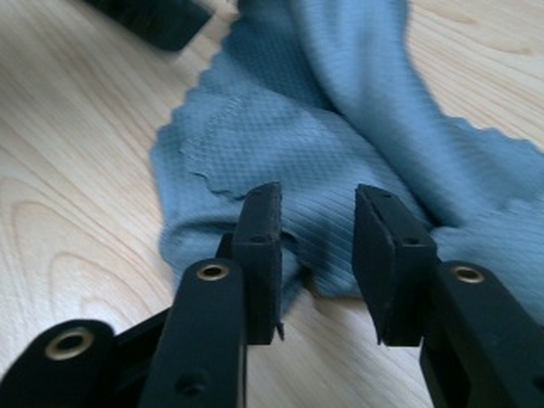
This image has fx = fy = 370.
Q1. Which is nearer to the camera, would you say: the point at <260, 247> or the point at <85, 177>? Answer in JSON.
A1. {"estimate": "point at <260, 247>"}

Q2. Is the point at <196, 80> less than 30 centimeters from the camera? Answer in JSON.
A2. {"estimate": true}

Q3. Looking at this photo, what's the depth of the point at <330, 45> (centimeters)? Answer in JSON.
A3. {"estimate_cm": 13.8}

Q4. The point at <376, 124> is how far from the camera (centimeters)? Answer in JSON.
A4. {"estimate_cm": 11.9}

